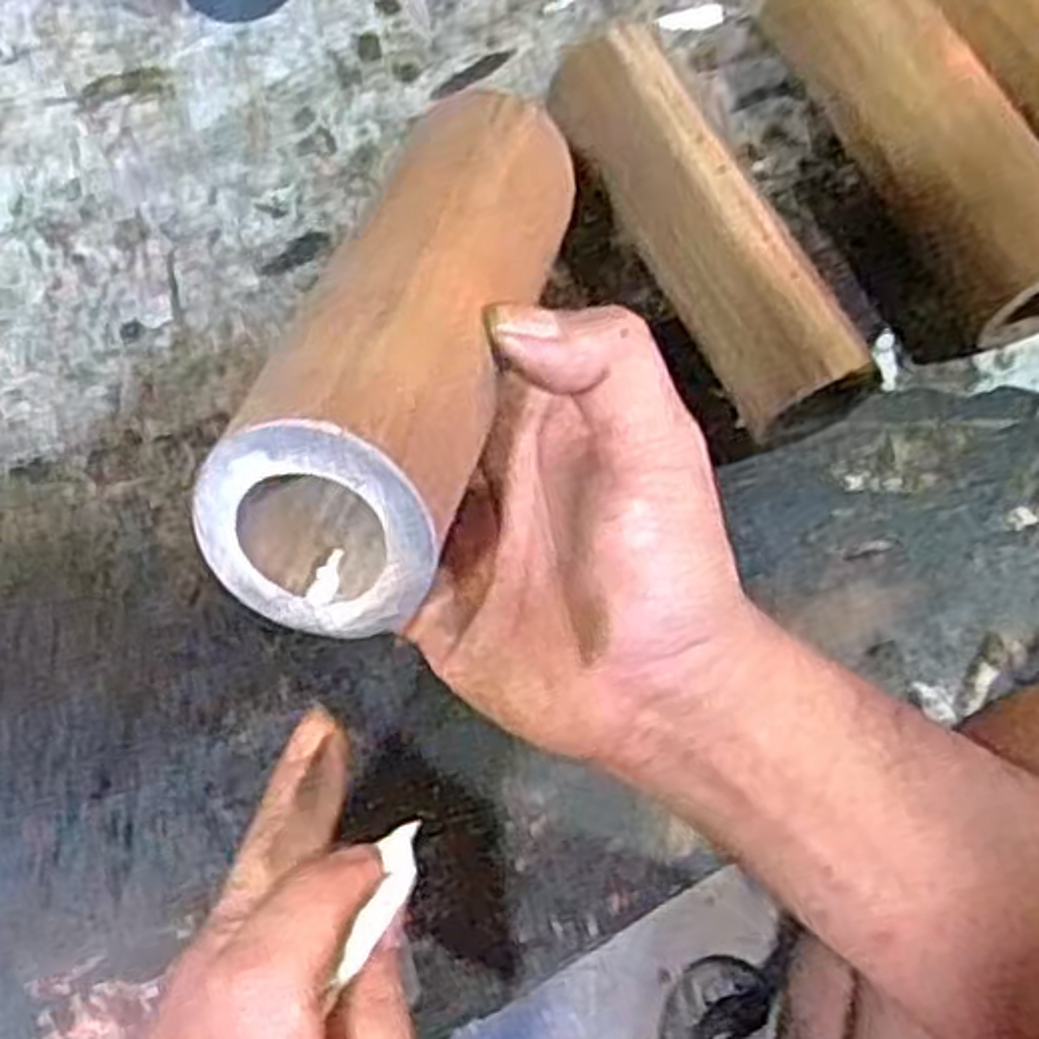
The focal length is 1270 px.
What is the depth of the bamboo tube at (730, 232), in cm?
50.1
